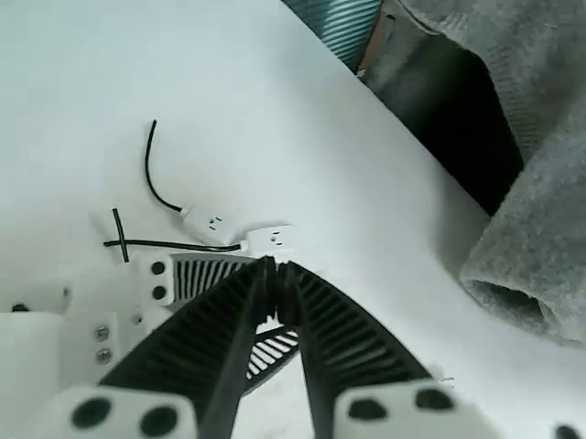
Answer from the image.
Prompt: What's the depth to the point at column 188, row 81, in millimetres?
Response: 498 mm.

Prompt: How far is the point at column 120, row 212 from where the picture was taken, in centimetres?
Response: 40.6 cm.

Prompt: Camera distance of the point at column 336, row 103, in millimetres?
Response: 527 mm.

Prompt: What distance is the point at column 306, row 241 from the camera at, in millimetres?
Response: 423 mm.

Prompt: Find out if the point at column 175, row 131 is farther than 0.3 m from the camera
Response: Yes.

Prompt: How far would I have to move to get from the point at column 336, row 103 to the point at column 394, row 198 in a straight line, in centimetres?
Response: 14.6 cm.

